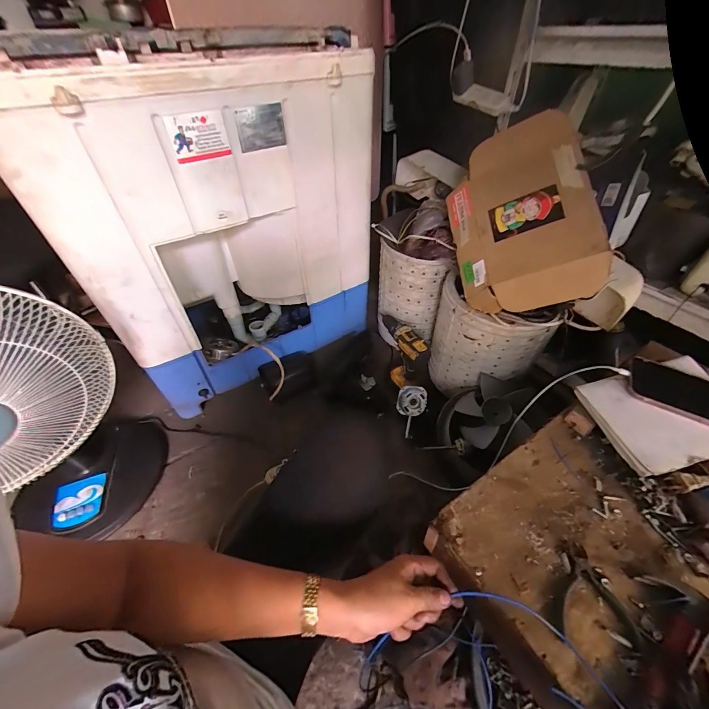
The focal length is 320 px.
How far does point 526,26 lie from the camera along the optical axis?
639 mm

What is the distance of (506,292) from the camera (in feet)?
2.10

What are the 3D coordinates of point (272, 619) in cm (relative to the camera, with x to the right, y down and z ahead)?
(-7.8, 25.2, 30.4)

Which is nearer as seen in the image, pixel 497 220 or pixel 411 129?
pixel 497 220

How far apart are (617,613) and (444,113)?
3.584 ft

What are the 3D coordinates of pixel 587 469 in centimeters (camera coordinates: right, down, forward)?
(35.8, 17.6, 49.0)

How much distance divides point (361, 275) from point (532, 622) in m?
0.87

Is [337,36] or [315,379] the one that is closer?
[337,36]

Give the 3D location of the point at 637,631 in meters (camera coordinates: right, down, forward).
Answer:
(0.313, 0.306, 0.353)

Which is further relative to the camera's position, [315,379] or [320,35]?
[315,379]

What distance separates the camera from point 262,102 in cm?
57.7

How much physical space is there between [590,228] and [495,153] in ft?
0.84

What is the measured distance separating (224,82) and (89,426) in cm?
71.0

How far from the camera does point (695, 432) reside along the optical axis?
18.37 inches

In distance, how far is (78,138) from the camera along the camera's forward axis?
47.4cm

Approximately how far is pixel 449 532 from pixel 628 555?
22.2 cm

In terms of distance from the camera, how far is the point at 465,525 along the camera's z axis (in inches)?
17.31

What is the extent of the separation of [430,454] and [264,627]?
0.61m

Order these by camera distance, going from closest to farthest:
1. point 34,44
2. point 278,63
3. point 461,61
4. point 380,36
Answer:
point 34,44 → point 278,63 → point 461,61 → point 380,36

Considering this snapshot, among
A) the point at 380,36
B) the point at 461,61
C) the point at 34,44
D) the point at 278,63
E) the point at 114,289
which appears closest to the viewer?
the point at 34,44

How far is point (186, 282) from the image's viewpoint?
80.9 cm

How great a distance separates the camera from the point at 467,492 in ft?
1.54

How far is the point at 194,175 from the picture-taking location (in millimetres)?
593
